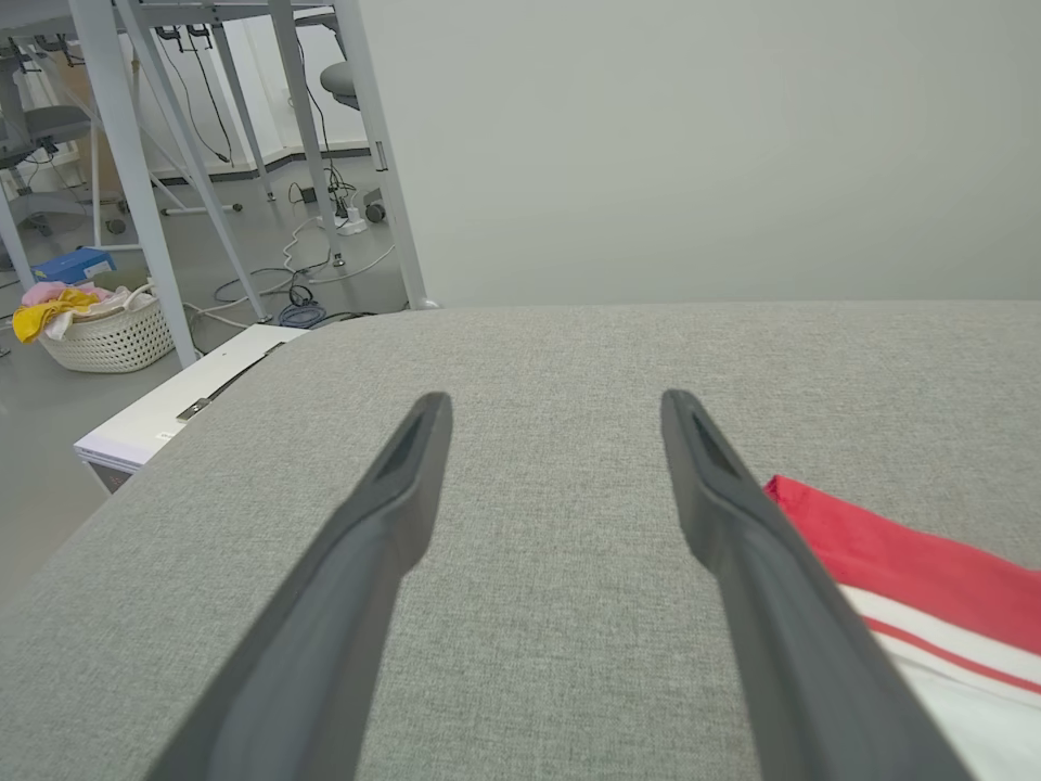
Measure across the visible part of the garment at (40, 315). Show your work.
True span ≈ 16.6 cm
Edges: (14, 331), (84, 291)
Apparent span = √((84 - 14)² + (331 - 291)²) = 81 px
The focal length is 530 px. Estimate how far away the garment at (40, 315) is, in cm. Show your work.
Depth = focal length × true span / apparent span = 530 × 16.6 / 81 = 108.6 cm
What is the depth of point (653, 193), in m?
0.613
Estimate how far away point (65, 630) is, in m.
0.237
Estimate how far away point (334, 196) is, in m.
2.090
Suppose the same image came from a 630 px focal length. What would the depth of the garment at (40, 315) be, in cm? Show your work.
Depth = focal length × true span / apparent span = 630 × 16.6 / 81 = 129.1 cm
